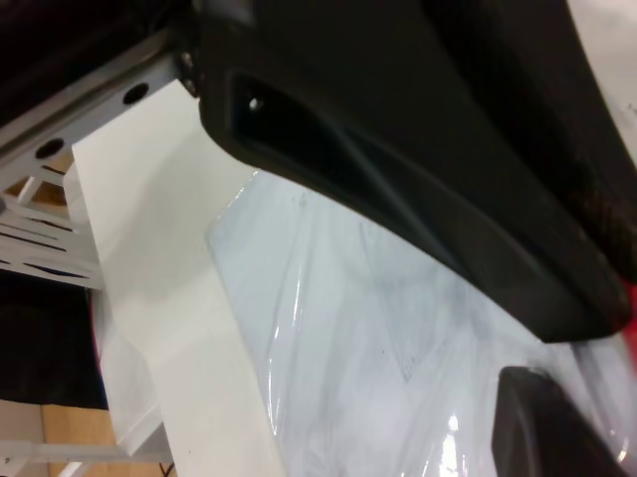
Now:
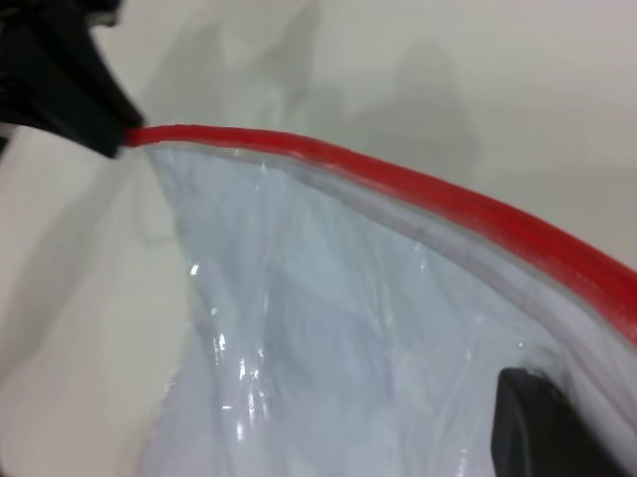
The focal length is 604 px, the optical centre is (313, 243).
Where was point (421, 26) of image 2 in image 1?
out of view
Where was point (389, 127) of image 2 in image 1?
out of view
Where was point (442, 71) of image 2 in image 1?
out of view
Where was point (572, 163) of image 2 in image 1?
out of view
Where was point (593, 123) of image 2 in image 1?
out of view
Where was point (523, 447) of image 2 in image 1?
on the gripper
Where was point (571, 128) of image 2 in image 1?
out of view
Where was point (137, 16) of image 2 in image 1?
out of view
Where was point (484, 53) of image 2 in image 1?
out of view
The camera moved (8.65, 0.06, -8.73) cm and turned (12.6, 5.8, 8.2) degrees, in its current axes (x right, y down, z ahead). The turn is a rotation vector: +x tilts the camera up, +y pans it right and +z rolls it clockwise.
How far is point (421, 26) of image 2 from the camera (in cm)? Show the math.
Same point in image 1: out of view, so can't triangulate
Depth ≈ 32.7 cm
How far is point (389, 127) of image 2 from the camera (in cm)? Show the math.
Same point in image 1: out of view, so can't triangulate
Depth ≈ 31.9 cm
